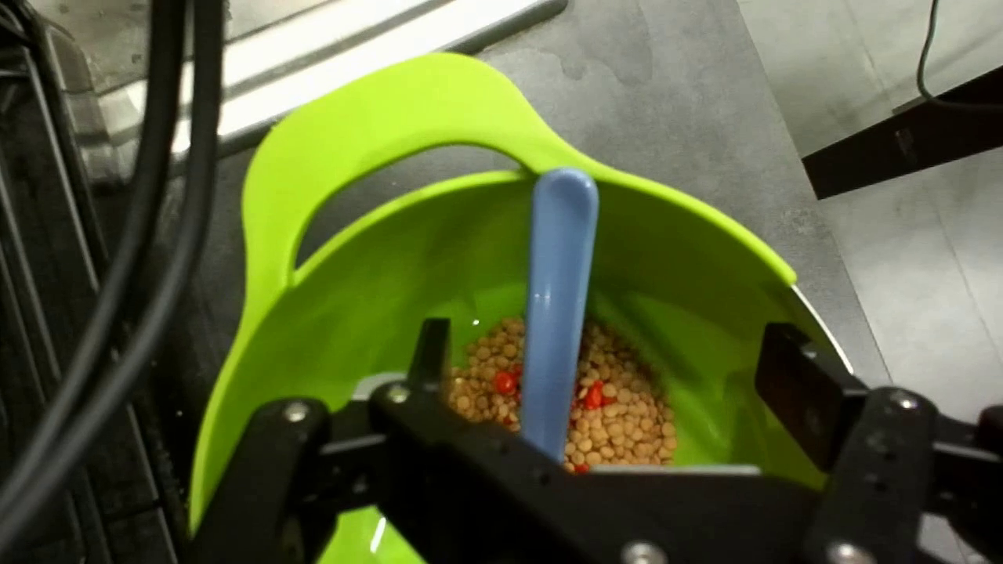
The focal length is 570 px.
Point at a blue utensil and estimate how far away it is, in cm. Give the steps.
Pixel: (560, 305)
Edge pixels: (526, 312), (583, 317)
Size in the image = sqrt((583 - 526)^2 + (317 - 312)^2) = 57 px
True size: about 1.7 cm
Depth = focal length * true size / size in the image = 570 * 1.7 / 57 = 17.0 cm
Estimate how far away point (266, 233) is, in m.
0.160
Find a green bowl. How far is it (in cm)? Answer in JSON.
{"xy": [376, 283], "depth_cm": 19.1}
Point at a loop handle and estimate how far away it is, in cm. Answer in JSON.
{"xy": [384, 117], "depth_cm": 16.1}
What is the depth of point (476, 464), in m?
0.087
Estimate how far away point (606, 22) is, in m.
0.241
